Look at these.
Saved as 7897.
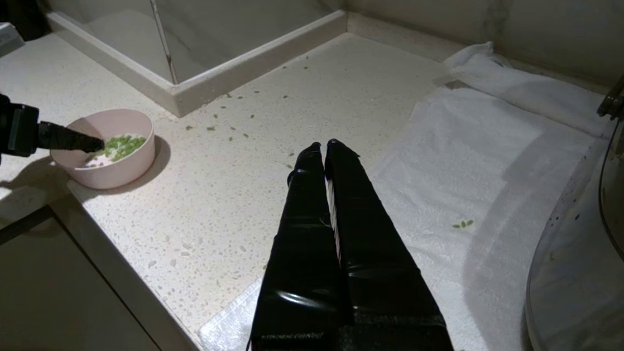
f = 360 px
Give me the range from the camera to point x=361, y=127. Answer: Roughly 20.4 inches.
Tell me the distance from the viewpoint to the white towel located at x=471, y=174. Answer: Roughly 17.4 inches.
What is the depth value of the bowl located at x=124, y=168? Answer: Roughly 16.2 inches.
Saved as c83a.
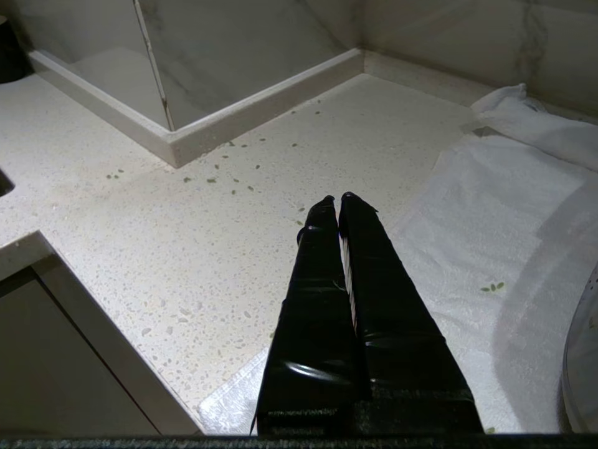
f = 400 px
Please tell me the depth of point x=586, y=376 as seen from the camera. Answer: Roughly 8.9 inches.
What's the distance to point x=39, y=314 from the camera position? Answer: Roughly 21.1 inches.
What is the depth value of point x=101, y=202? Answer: Roughly 19.7 inches.
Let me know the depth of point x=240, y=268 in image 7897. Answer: Roughly 13.9 inches.
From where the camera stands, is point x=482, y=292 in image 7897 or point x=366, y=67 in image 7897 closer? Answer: Point x=482, y=292 in image 7897.
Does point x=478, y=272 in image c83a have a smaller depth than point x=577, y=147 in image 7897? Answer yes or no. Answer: Yes.
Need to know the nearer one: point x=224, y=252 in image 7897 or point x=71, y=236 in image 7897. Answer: Point x=224, y=252 in image 7897.
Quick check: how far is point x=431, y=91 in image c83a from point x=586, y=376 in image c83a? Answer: Roughly 21.6 inches.
